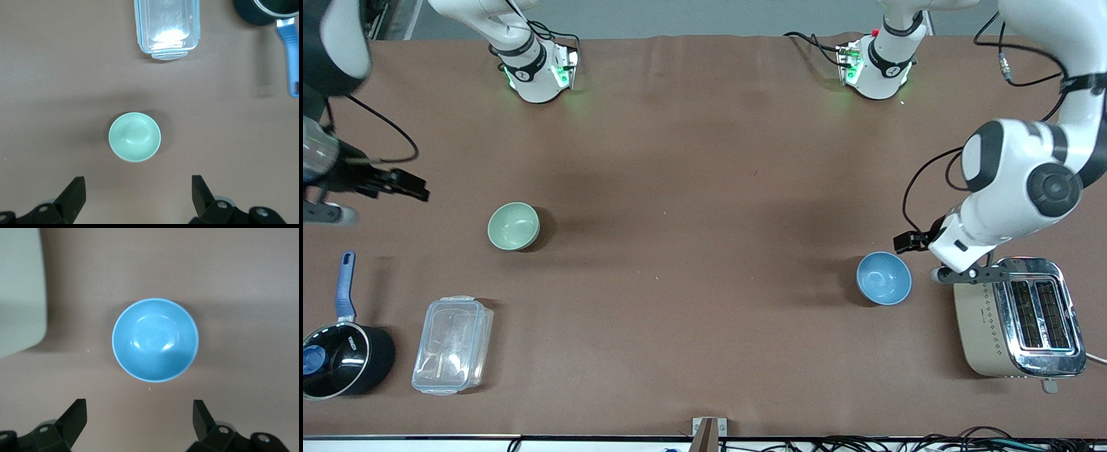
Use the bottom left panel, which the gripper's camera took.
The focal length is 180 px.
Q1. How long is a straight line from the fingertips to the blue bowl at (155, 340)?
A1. The blue bowl at (155, 340) is 0.177m away.

